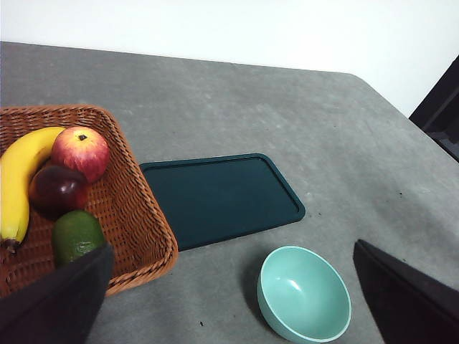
Does the red peach-like fruit at (x=80, y=151) lie left or right of the jaws? Reply in plain English. For the red peach-like fruit at (x=80, y=151), it's left.
Left or right: where is the banana relative to the jaws? Reply in plain English. From what I can see, left.
From the wrist camera, does the dark green tray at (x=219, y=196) show up left or right of the gripper? Reply in plain English. That's left.
How far should you strafe to line up with the teal bowl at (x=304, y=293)? Reply in plain English. 9.4 cm to the right, roughly.
Straight-line distance, gripper fingertips to the maroon fruit at (x=58, y=190)? Reply in plain English. That's about 31.5 cm.
What about the brown wicker basket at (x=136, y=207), within 20 cm of the jaw tips? Yes or no? No.
What's the fingertip-to-target distance if the target is the avocado? Reply in plain English. It measures 27.4 cm.
